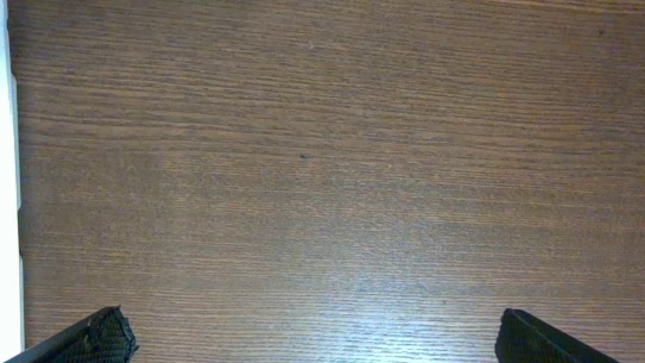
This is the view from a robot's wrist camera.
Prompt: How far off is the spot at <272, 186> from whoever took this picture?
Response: approx. 9.3 inches

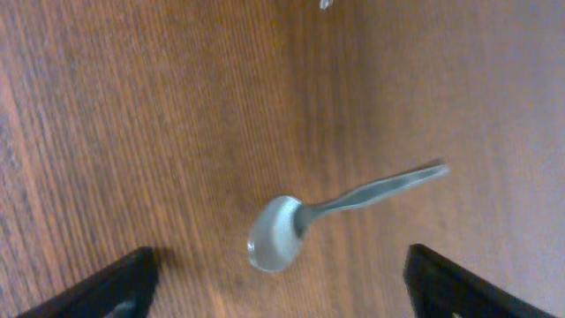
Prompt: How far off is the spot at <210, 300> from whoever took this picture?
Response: approx. 4.4 inches

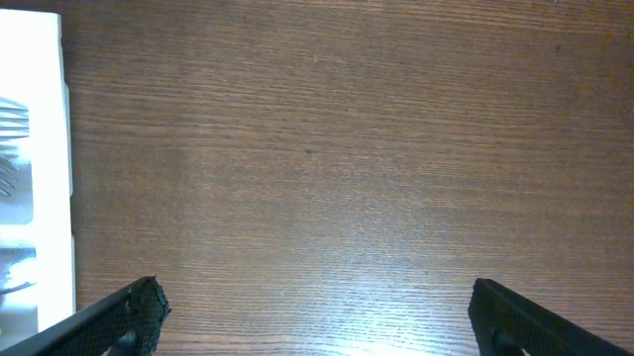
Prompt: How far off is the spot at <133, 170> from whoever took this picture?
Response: approx. 8.9 inches

